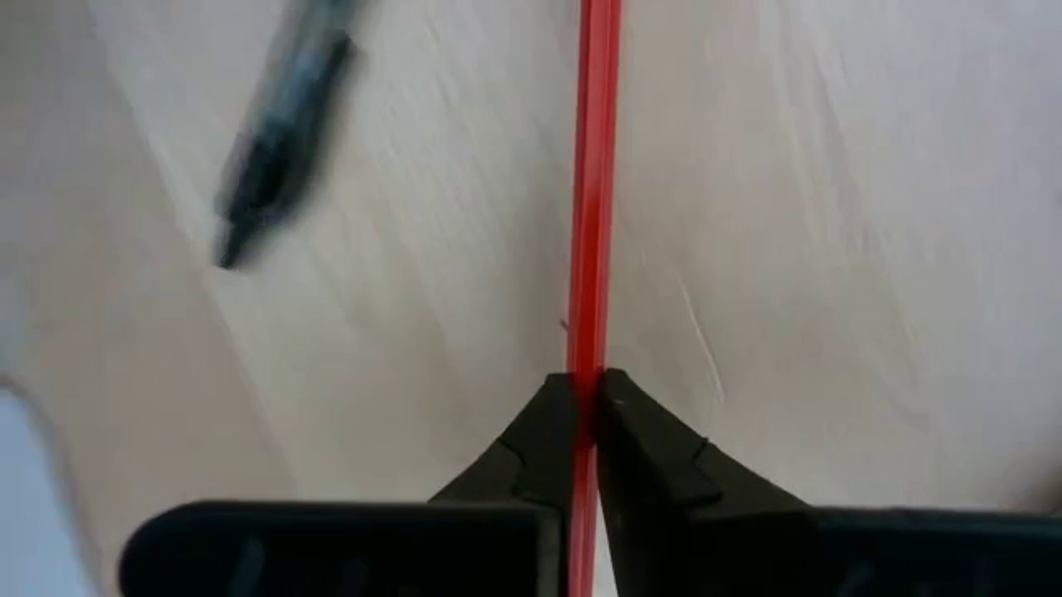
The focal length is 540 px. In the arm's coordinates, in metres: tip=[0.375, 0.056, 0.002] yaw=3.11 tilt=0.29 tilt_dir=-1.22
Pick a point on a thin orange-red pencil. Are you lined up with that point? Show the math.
Thin orange-red pencil: at (591, 183)
Spot straight below the gripper: (586, 385)
Offset right in the image ≈ 0.002 m
Offset up in the image ≈ 0.044 m
Image right, in the arm's axes = (cos(yaw), sin(yaw)) = (cos(3.11), sin(3.11)) = (-1.000, 0.032)
Image up, in the arm's axes = (-sin(yaw), cos(yaw)) = (-0.032, -1.000)
Move = offset right × image right + offset up × image up = 0.002 × (-1.000, 0.032) + 0.044 × (-0.032, -1.000) = (-0.003, -0.044) m
Target = tip + move = (0.375, 0.056) + (-0.003, -0.044) = (0.372, 0.012) m
Distance to move = √((-0.003)² + (-0.044)²) = 0.044 m
Lined up (within 0.02 m)? 0.044 ≥ 0.02, so no
